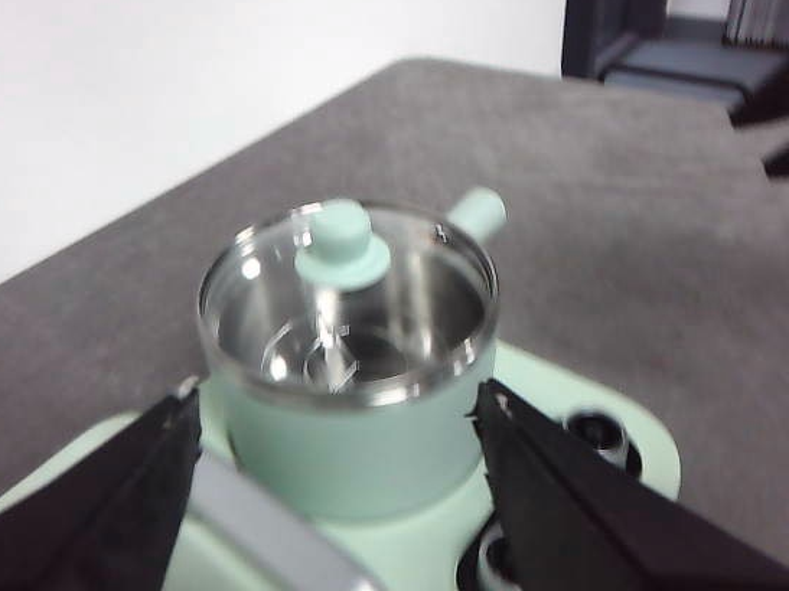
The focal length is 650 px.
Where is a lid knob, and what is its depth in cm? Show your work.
Location: (348, 258)
Edges: (310, 232), (388, 266)
Span in the image = sqrt((388 - 310)^2 + (266 - 232)^2) = 85 px
Physical span ≈ 4.3 cm
Distance from the camera = focal length * physical span / span in the image = 650 * 4.3 / 85 = 32.9 cm
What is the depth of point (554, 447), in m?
0.092
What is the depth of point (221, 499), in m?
0.276
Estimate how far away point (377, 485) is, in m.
0.314
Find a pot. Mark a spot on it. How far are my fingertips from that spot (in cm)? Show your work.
Where the fingertips would meet: pixel (343, 403), depth ≈ 12.3 cm
Pot: pixel (293, 316), depth ≈ 40.5 cm
Forward = object depth - fingertip depth = 40.5 - 12.3 = 28.2 cm
Right of the fingertips ≈ -2.9 cm
Down from the fingertips ≈ 1.4 cm
Total distance = sqrt(forward^2 + right^2 + down^2) = sqrt(28.2^2 + (-2.9)^2 + 1.4^2) = 28.4 cm
